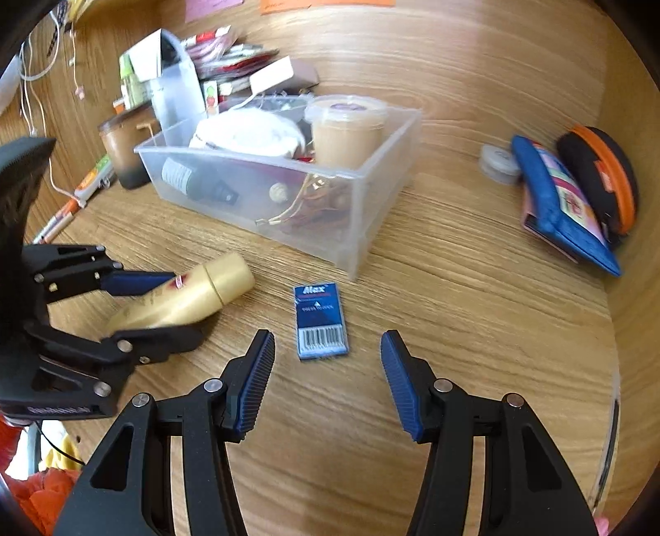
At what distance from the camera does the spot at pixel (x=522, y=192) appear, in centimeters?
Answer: 24.6 centimeters
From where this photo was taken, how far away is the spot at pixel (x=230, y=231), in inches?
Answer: 8.1 inches
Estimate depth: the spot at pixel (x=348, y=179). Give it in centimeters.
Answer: 11.2 centimeters
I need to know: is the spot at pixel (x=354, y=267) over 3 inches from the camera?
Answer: yes
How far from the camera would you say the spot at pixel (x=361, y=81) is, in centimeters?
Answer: 28.9 centimeters
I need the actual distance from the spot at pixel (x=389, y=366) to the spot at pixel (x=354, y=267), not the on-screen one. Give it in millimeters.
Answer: 76 millimeters
